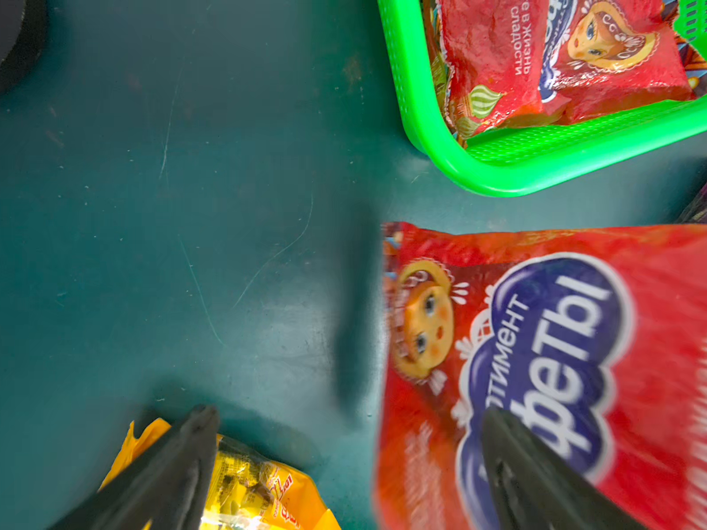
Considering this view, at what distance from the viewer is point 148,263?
22.3cm

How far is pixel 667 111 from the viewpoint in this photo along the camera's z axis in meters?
0.220

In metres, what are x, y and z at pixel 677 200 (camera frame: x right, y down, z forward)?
(0.382, -0.072, 0.351)

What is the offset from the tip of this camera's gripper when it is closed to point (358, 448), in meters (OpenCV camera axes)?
(0.006, 0.122, 0.202)

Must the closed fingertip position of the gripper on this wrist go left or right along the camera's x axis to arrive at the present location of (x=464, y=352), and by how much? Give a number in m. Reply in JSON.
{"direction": "right", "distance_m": 0.057}

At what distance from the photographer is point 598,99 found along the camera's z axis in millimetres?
233

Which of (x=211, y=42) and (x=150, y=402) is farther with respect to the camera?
(x=150, y=402)

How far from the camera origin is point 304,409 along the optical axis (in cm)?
27.7

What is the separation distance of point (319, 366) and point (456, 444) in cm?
15.0

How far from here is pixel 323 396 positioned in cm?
27.9

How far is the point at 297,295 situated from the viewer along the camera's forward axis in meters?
0.256

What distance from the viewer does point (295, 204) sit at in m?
0.243

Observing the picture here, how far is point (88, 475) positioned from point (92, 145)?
0.240 meters

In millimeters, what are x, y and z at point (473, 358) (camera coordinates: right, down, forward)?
(59, 43, 148)

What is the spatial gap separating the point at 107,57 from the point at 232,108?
8.2 cm

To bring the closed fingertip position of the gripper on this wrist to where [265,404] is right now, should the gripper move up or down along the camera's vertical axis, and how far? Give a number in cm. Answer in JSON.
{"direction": "down", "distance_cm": 6.8}

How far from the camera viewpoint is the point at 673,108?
0.730ft

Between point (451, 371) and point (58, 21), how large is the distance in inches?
12.37

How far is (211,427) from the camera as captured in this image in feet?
0.313

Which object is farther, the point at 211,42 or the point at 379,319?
the point at 379,319

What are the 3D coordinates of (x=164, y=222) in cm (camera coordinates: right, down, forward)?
(-14.2, -3.0, 22.1)

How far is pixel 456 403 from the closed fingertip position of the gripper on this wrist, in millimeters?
78

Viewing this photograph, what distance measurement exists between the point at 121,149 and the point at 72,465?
23.3cm

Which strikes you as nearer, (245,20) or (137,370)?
(245,20)

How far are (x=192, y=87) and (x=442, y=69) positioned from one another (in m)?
0.182
